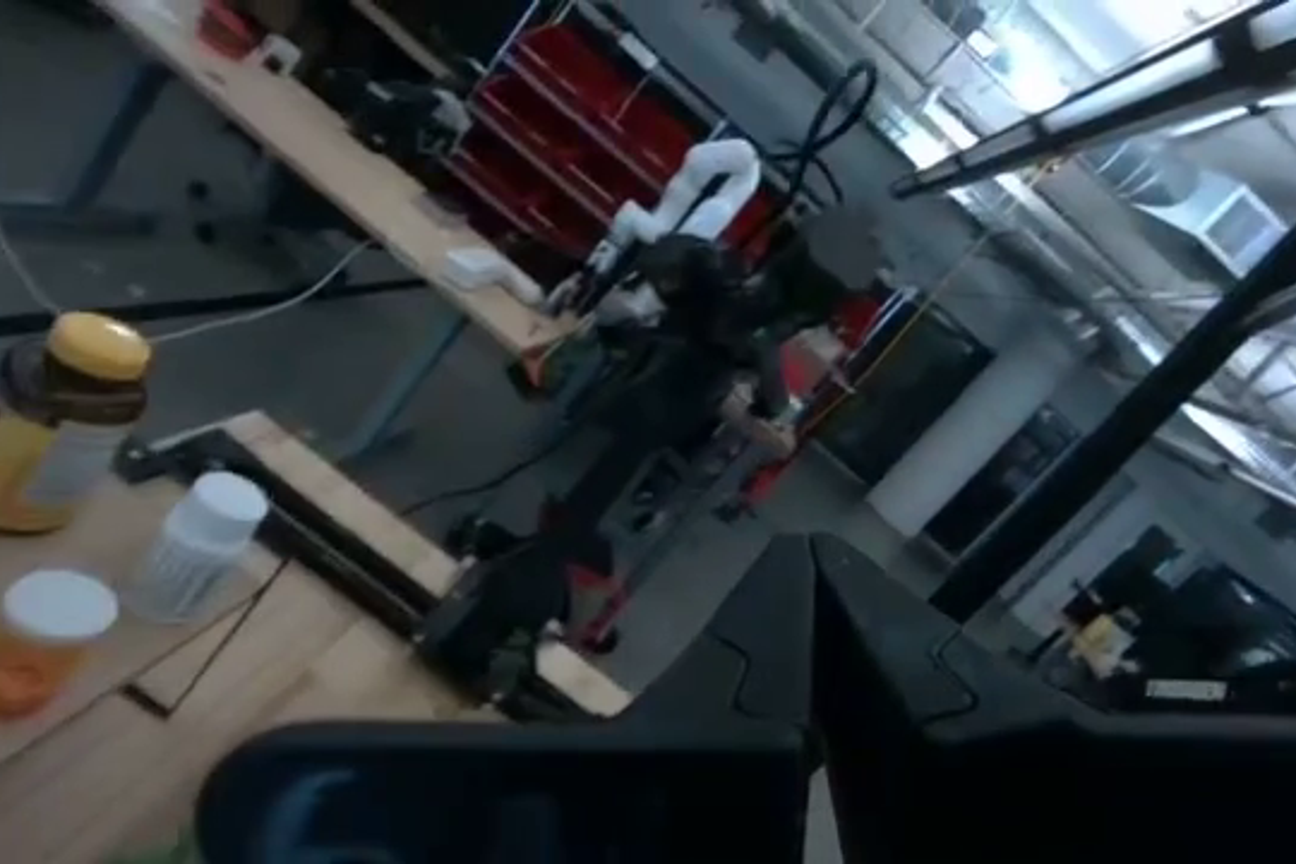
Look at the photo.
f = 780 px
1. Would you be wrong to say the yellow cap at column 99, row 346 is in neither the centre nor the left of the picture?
Yes.
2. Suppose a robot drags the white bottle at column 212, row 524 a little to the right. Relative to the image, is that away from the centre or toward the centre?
Toward the centre.
